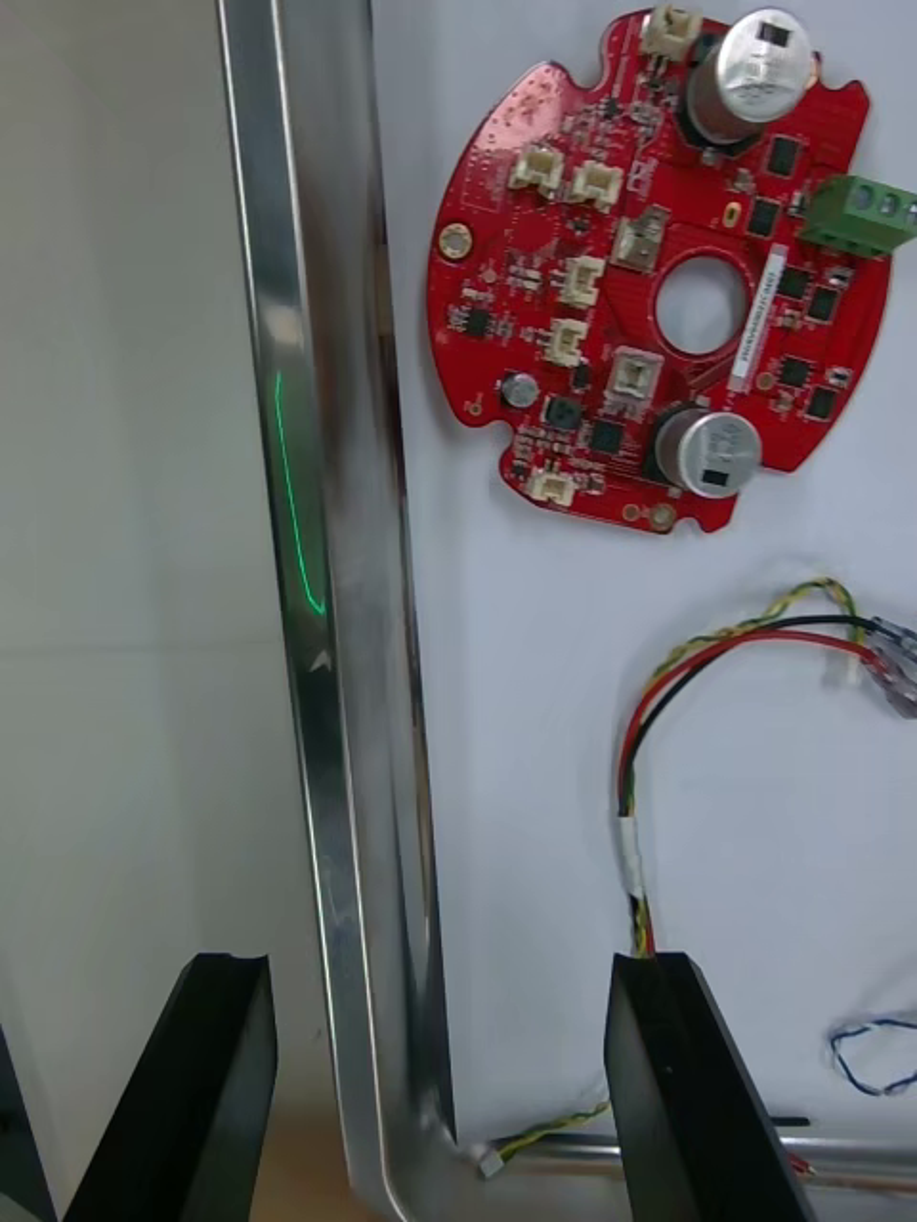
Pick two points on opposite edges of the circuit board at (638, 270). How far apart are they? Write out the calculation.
Physical span ≈ 9.1 cm
Endpoints: (437, 216), (876, 336)
Span in pixels = √((876 − 437)² + (336 − 216)²) = 455 px
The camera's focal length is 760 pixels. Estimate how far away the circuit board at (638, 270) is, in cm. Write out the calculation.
Depth = focal length × physical span ÷ span in pixels = 760 × 9.1 ÷ 455 = 15.2 cm
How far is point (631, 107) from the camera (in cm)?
13.6
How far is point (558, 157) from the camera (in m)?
0.136
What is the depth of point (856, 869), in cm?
18.4
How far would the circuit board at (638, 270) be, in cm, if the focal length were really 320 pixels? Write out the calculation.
Depth = focal length × physical span ÷ span in pixels = 320 × 9.1 ÷ 455 = 6.4 cm
